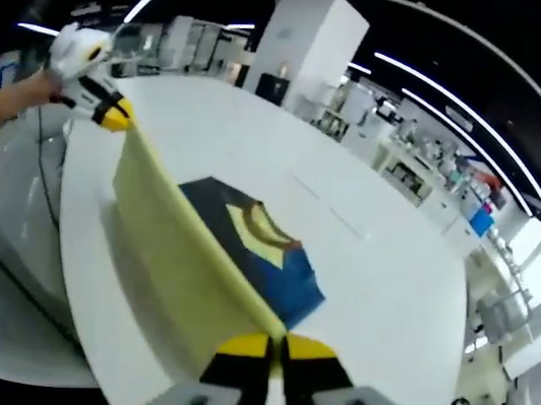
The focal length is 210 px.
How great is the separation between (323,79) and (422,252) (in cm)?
307.0

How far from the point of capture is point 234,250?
1.075 ft

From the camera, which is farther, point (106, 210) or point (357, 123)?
point (357, 123)

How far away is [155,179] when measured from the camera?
18.2 centimetres

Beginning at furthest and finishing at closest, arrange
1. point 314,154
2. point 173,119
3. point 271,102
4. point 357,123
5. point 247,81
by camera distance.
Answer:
1. point 247,81
2. point 271,102
3. point 357,123
4. point 314,154
5. point 173,119

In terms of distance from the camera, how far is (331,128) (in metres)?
2.855

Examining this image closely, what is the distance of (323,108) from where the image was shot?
245.7 cm

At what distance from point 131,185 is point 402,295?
531 mm

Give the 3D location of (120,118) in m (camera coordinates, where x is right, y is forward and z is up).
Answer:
(-0.205, 0.228, 0.126)

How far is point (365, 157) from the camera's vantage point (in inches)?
89.04

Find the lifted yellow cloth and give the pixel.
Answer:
(178, 257)

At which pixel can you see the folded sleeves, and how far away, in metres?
[254,247], 0.346 metres

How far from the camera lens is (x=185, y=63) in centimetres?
419.7

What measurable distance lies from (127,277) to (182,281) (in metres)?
0.144

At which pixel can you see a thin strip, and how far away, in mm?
[329, 209], 525 mm

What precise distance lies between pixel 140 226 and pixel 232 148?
441 millimetres

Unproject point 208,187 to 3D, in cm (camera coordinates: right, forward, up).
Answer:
(-12.5, 42.5, 3.3)

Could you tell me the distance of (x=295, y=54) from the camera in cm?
241.8

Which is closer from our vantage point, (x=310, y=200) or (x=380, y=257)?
(x=380, y=257)

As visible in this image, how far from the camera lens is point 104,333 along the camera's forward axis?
0.529 ft
